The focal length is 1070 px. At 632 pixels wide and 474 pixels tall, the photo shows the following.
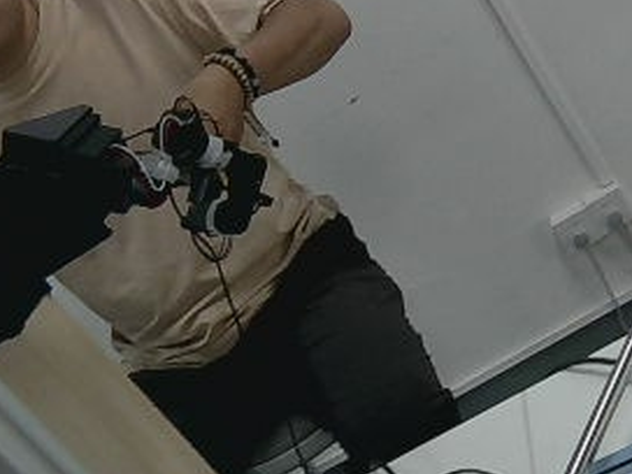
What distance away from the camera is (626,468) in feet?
3.05

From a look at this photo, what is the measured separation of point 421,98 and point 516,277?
0.48m

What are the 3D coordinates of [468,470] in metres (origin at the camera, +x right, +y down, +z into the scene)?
(0.163, 0.252, 1.135)

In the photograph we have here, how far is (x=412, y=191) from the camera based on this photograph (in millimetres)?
2406

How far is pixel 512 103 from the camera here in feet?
7.57

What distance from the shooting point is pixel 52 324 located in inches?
46.13

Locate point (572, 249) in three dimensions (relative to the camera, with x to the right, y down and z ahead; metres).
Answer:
(0.581, 0.027, 2.399)

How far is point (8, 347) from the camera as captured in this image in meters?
1.15

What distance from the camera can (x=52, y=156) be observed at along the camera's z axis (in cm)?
104.6

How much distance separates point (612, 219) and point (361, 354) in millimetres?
1158

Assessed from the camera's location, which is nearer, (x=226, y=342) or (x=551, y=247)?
(x=226, y=342)

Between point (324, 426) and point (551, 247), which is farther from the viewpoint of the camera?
point (551, 247)

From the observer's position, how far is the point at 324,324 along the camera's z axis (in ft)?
4.78

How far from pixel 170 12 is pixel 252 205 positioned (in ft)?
1.44

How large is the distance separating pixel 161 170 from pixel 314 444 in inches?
22.67

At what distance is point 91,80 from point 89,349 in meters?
0.44

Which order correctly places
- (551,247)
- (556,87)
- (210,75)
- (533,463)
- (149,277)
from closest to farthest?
1. (533,463)
2. (210,75)
3. (149,277)
4. (556,87)
5. (551,247)

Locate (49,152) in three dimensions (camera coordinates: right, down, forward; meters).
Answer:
(-0.247, -0.078, 1.044)

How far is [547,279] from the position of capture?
97.11 inches

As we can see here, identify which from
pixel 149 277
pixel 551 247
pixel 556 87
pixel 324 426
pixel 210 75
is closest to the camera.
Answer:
pixel 210 75

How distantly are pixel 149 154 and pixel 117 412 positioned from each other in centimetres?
30.2

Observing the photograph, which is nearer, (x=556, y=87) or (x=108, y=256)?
(x=108, y=256)

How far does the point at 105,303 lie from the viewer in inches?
62.26
